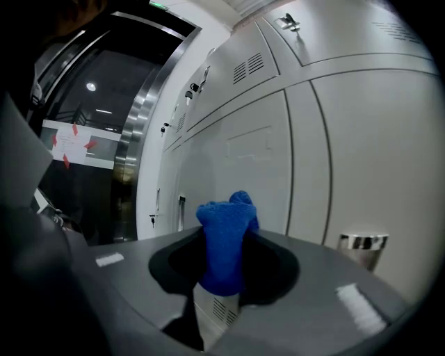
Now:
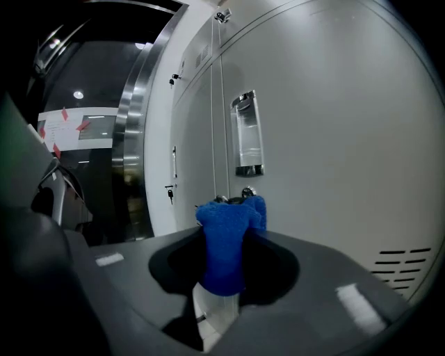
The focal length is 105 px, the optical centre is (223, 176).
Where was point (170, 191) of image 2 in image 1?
[152, 219]
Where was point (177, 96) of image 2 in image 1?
[167, 143]
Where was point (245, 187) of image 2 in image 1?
hidden
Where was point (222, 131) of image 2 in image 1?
[175, 207]
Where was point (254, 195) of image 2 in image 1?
hidden
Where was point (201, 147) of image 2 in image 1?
[169, 206]
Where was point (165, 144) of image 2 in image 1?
[154, 178]
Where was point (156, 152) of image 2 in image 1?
[147, 187]
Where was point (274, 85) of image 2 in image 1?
[190, 203]
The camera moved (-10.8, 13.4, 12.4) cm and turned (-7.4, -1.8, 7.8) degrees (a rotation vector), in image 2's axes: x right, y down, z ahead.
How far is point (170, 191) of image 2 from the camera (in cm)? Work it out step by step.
Match in image 1: (152, 219)
Lens distortion: too large to triangulate
Depth ≈ 33.0 cm
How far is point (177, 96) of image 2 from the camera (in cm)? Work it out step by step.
Match in image 1: (167, 143)
Lens distortion: too large to triangulate
Depth ≈ 32.9 cm
